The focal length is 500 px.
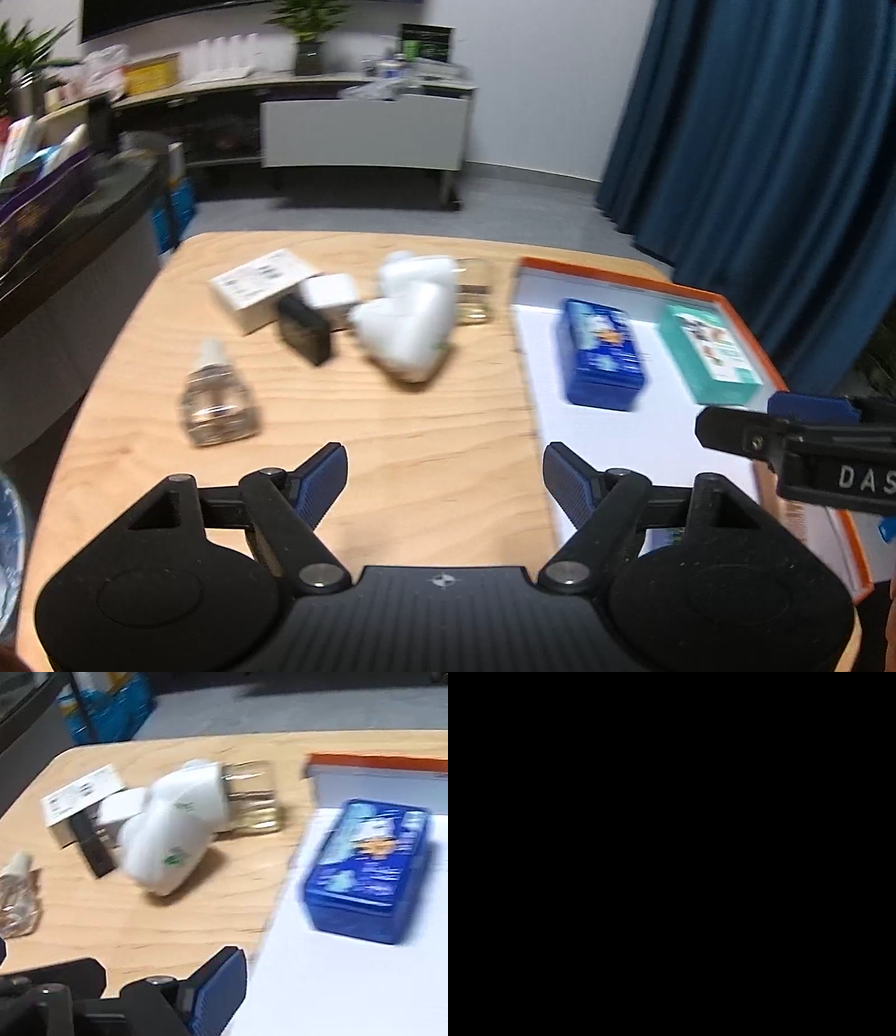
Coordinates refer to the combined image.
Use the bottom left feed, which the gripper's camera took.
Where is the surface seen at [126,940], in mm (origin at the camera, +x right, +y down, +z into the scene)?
(-68, 58, 330)

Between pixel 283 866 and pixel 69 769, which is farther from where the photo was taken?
pixel 69 769

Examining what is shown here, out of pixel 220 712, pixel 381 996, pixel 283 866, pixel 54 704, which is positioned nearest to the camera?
pixel 381 996

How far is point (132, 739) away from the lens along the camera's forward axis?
4.733 feet

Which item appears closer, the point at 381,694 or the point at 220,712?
the point at 381,694

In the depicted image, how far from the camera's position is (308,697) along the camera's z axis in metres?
1.366

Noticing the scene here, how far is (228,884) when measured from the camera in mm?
343

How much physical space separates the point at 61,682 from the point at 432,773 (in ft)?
1.907

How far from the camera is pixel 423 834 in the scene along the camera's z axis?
282 mm

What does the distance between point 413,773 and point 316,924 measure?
4.96 inches

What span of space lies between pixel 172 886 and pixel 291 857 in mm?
84

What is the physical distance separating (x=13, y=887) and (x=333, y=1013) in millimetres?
255

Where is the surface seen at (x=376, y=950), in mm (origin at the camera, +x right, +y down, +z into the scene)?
(84, 55, 268)

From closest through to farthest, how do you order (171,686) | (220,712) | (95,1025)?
(95,1025) → (220,712) → (171,686)

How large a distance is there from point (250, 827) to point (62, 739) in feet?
1.874

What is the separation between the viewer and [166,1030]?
8.1 centimetres

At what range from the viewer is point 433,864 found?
30.0cm

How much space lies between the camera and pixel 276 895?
0.323 metres

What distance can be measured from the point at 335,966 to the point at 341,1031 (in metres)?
0.041

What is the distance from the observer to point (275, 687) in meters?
1.465

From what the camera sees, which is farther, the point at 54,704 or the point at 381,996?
the point at 54,704

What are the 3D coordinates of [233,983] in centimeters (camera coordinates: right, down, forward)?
(0.2, 3.3, 12.5)

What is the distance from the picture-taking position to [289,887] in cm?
32.2
